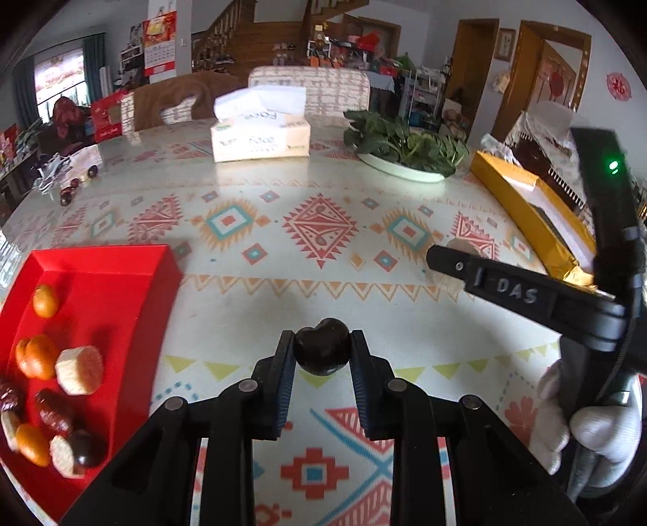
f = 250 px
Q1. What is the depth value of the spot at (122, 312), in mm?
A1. It's about 151 millimetres away.

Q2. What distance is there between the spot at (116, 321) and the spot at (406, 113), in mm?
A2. It comes to 4116 millimetres.

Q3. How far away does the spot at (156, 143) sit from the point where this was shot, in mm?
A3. 392 millimetres from the camera.

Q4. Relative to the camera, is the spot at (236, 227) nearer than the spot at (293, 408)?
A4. no

